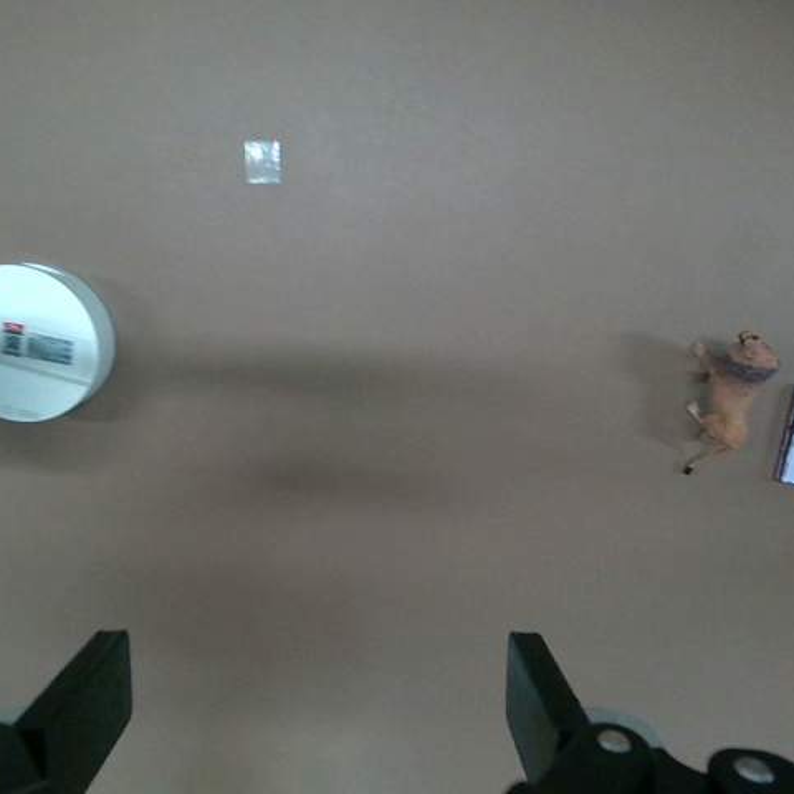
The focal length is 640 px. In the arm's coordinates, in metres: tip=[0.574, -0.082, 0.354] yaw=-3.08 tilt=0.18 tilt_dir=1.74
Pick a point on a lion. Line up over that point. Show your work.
Lion: pixel (736, 376)
Spot straight below the gripper: (338, 360)
Error right in the picture ≈ 0.296 m
Error up in the picture ≈ -0.008 m
Picture right, in the arm's axes = (cos(yaw), sin(yaw)) = (cos(-3.08), sin(-3.08)) = (-0.998, -0.062)
Picture up, in the arm's axes = (-sin(yaw), cos(yaw)) = (0.062, -0.998)
Move = error right · picture right + error up · picture up = 0.296 · (-0.998, -0.062) + (-0.008) · (0.062, -0.998) = (-0.296, -0.010) m
Goal = tip + move = (0.574, -0.082) + (-0.296, -0.010) = (0.278, -0.092) m
Distance to move = √((-0.296)² + (-0.010)²) = 0.296 m
Lined up before moving (within 0.02 m)? 0.296 ≥ 0.02, so no
